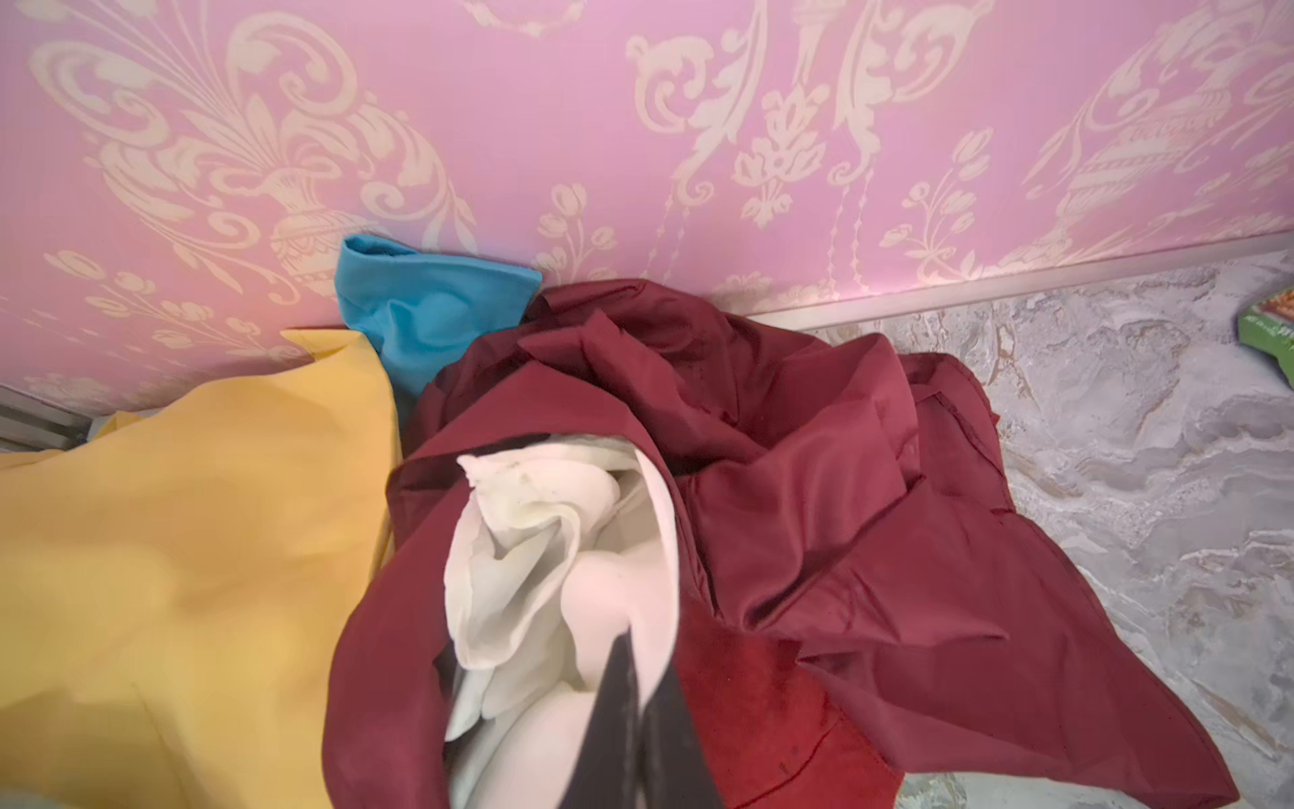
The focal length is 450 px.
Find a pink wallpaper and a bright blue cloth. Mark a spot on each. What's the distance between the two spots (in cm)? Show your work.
Pink wallpaper: pixel (561, 106), depth ≈ 23.3 cm
Bright blue cloth: pixel (426, 308), depth ≈ 32.9 cm
Gap in the image plane ≈ 14.0 cm
Depth gap = 32.9 - 23.3 = 9.6 cm
Distance = sqrt(gap in the image plane^2 + depth gap^2) = sqrt(14.0^2 + 9.6^2) = 17.0 cm
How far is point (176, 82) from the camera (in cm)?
19.9
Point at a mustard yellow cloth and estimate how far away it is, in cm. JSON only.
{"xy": [197, 547], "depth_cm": 24.4}
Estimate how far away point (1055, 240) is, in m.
0.40
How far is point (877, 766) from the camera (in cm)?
23.0
